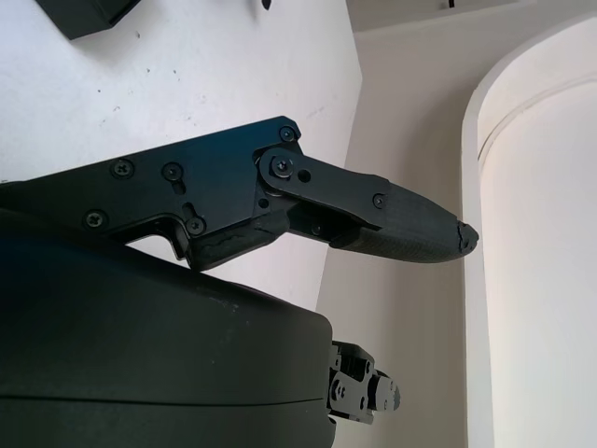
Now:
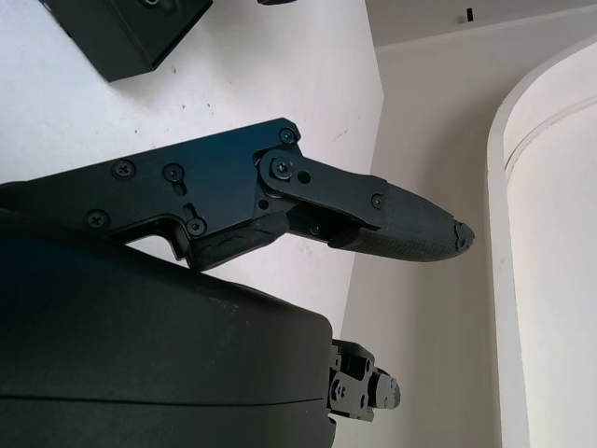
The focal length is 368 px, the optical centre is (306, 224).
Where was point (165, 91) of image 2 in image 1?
[129, 54]
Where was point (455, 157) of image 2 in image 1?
[433, 141]
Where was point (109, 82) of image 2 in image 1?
[69, 39]
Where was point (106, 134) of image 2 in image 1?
[67, 91]
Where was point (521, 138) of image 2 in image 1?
[496, 123]
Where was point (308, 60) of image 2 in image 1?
[281, 35]
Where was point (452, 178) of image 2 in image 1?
[429, 162]
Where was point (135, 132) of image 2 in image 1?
[98, 91]
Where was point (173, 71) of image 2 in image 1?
[137, 35]
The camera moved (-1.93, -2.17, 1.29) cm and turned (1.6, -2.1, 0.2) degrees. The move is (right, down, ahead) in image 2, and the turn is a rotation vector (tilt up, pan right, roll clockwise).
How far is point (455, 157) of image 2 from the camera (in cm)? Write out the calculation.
Same point in image 1: (433, 141)
Lens distortion: small
Corrected for the turn = (433, 141) rotated by (-1.6, 2.1, -0.2) degrees = (447, 150)
Parallax in x = 447 - 455 = -8 px, too small to triangulate
Estimated depth ≈ 102.4 cm
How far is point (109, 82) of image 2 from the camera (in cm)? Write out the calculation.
Same point in image 1: (69, 39)
Lens distortion: small
Corrected for the turn = (69, 39) rotated by (-1.6, 2.1, -0.2) degrees = (90, 56)
Parallax in y = 56 - 82 = -26 px
Pixels from centre = 56 - 224 = -168 px
Depth = (focal length * move down - pixels from centre * move ahead) / parallax = (368 * (-2.17) - (-168) * 1.29) / (-26) = (-798.56 - (-216.72)) / (-26) = -581.84 / (-26) = 22.4 cm
